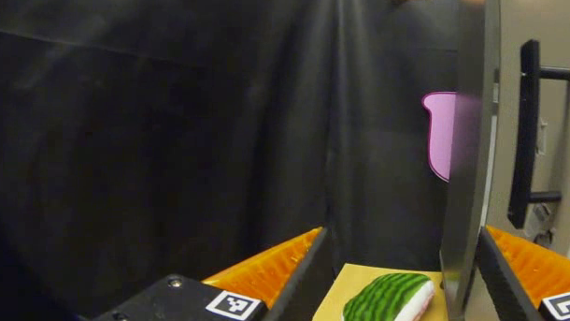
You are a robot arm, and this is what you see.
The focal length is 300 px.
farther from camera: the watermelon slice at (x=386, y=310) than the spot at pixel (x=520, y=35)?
yes
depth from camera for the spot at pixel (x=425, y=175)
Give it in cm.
79 cm
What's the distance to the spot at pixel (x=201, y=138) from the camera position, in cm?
51 cm
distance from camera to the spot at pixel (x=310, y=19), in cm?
75 cm
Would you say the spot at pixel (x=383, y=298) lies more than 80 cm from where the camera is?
no
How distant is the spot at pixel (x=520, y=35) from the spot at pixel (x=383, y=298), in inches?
21 in
